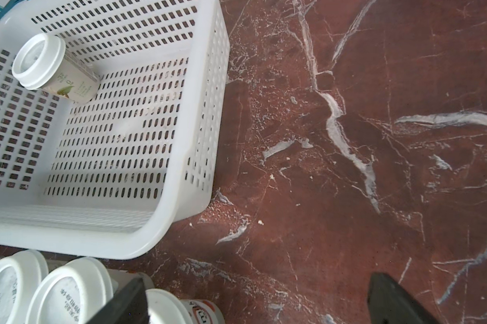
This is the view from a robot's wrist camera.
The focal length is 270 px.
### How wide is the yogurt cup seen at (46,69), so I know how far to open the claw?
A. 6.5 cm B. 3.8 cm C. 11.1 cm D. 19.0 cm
A.

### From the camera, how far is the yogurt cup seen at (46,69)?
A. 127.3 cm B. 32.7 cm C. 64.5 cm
B.

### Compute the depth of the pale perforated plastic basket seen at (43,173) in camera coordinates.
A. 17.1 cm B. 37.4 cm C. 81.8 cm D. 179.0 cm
B.

